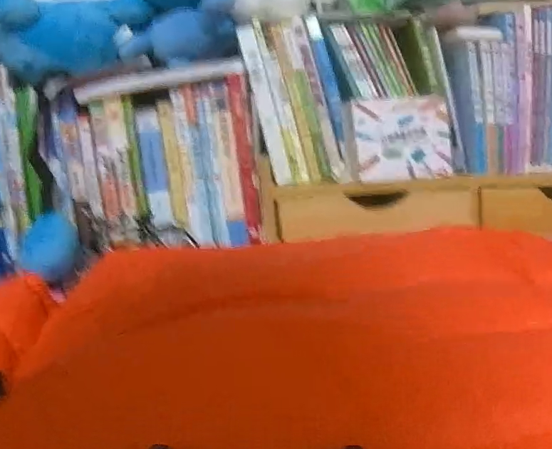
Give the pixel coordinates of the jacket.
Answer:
[354,354]

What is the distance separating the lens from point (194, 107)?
60.7 centimetres

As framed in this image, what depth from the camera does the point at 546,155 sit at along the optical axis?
24.98 inches

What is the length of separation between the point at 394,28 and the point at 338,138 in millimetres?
164

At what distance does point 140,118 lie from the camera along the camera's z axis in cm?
61.7

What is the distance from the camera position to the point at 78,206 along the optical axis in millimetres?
597

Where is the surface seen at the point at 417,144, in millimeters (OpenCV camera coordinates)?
(159, -95, 590)

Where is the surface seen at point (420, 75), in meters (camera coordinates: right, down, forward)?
(0.181, -0.194, 0.645)

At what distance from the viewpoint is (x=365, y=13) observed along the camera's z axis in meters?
0.636

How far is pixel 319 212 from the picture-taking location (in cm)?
59.0

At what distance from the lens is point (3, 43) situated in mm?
559

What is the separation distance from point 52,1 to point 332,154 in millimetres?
386

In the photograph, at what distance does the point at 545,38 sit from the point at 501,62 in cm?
9.1

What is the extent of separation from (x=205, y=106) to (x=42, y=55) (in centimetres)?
20.4

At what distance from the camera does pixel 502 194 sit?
593 mm

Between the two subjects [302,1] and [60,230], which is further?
[302,1]
